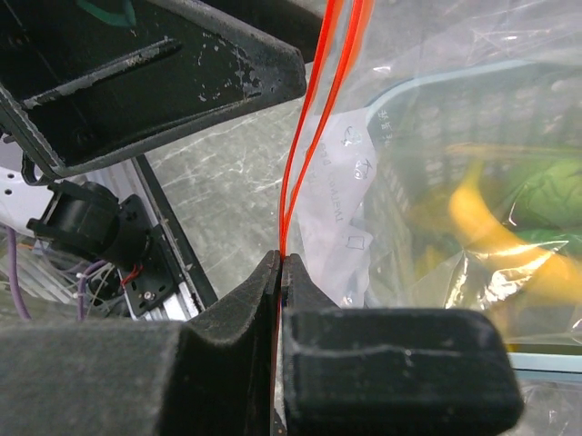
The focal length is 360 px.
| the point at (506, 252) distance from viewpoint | 255 mm |
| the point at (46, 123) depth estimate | 105 mm |
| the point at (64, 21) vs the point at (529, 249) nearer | the point at (64, 21) |
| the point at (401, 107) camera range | 263 mm |
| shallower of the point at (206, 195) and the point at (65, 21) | the point at (65, 21) |
